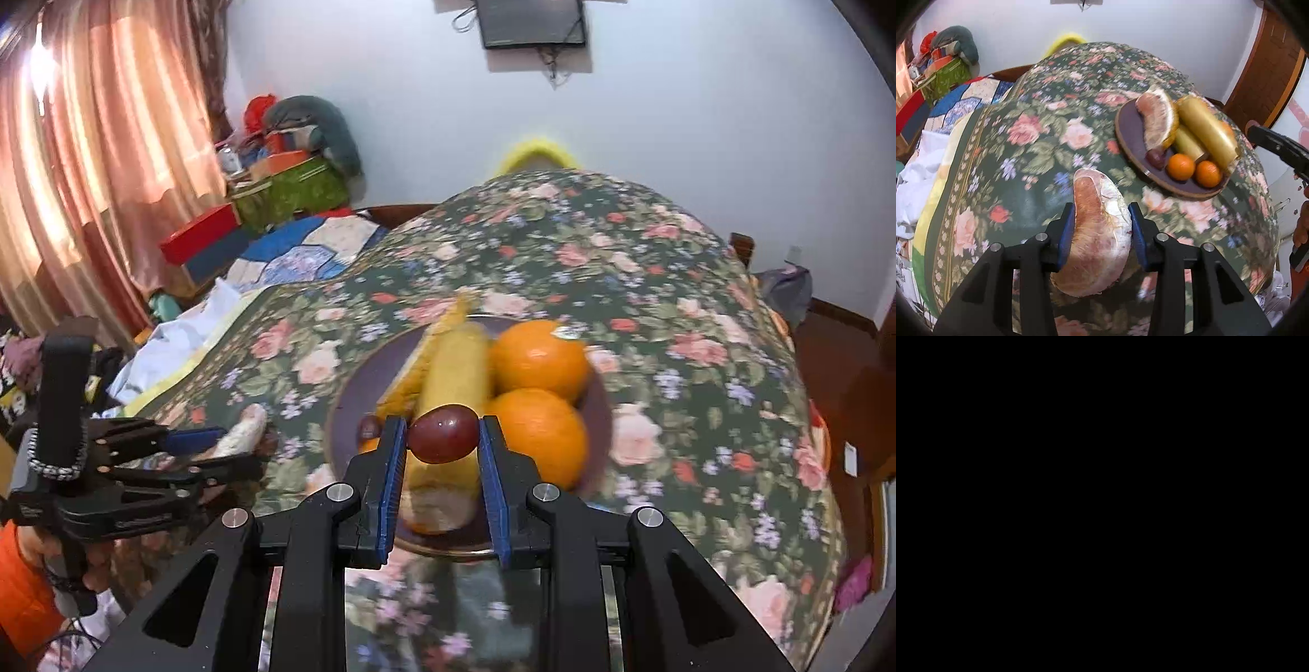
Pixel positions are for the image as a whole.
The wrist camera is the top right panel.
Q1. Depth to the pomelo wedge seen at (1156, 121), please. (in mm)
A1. ~192 millimeters.

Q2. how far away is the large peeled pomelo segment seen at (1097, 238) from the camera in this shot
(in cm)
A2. ~9.6 centimeters.

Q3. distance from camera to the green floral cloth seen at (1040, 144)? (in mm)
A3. ~173 millimeters.

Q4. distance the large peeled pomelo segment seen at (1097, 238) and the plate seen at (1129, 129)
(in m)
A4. ~0.149 meters.

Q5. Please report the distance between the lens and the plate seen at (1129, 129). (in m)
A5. ~0.204 meters.

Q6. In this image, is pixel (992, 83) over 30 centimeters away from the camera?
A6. Yep.

